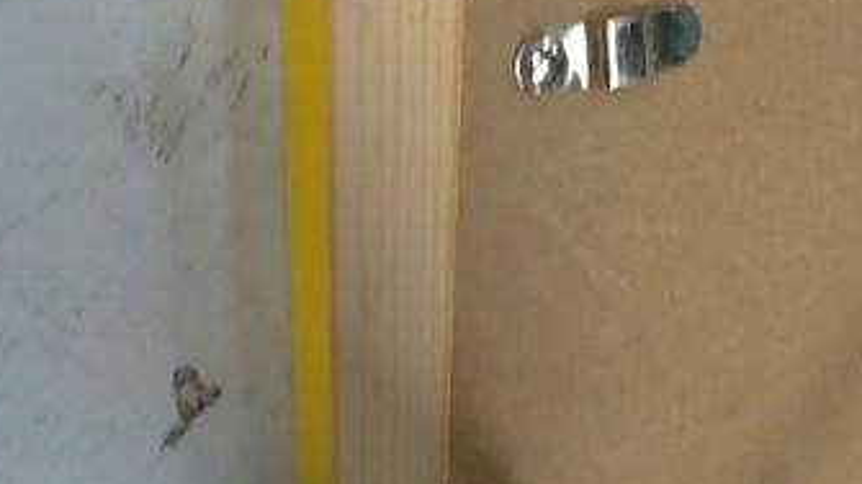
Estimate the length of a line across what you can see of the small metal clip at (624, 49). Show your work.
Physical span ≈ 2.3 cm
Edges: (514, 73), (698, 33)
Span in the image = √((698 − 514)² + (73 − 33)²) = 188 px
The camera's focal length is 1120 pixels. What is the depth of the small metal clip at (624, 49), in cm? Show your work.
Depth = focal length × physical span ÷ span in the image = 1120 × 2.3 ÷ 188 = 13.7 cm
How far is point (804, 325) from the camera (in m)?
0.159
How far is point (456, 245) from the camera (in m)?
0.135
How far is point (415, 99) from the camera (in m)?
0.116
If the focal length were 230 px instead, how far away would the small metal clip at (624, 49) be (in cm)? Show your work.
Depth = focal length × physical span ÷ span in the image = 230 × 2.3 ÷ 188 = 2.8 cm
